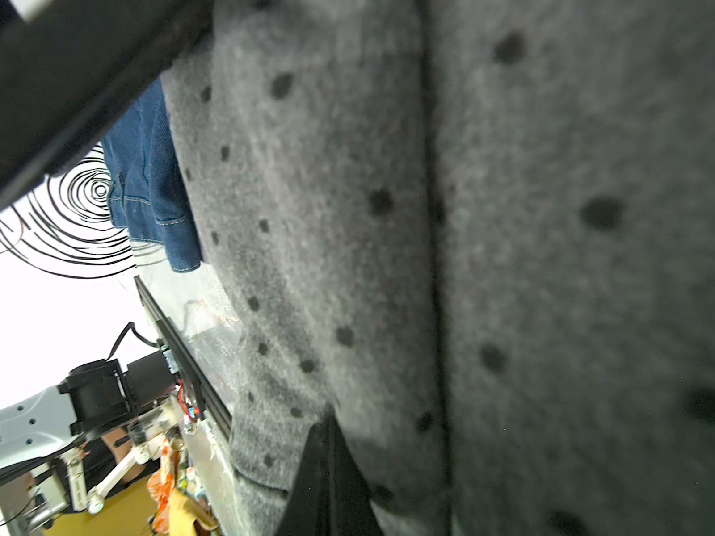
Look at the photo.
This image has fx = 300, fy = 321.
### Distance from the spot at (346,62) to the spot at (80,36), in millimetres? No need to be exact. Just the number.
55

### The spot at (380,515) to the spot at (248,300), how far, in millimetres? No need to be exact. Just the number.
67

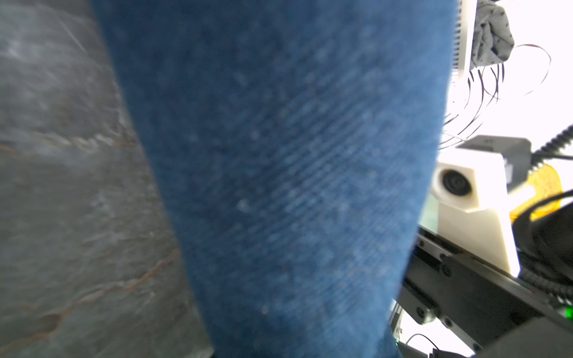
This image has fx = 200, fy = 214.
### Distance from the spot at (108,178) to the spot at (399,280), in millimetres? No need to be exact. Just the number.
97

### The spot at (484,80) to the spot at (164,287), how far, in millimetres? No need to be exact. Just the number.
773

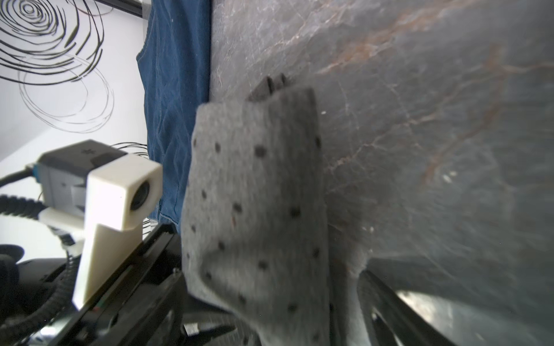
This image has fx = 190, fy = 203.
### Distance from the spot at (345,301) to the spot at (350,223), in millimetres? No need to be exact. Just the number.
40

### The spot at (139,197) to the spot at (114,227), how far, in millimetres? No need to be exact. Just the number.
18

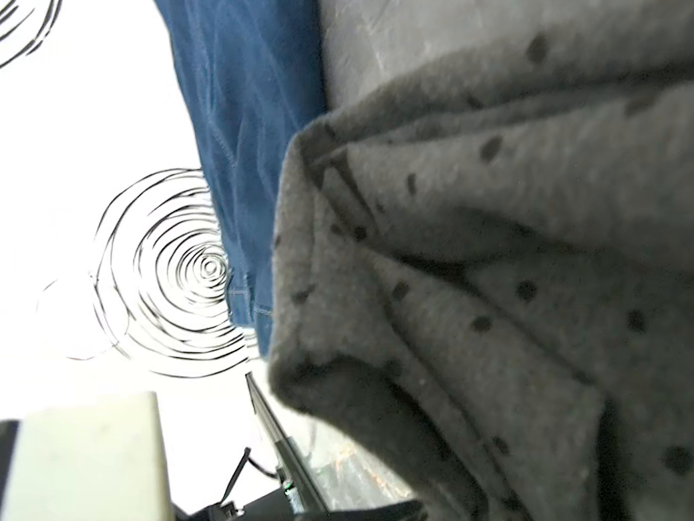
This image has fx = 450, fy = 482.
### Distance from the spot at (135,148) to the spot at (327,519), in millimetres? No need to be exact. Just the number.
703

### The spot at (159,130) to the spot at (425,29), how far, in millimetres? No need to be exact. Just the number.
677

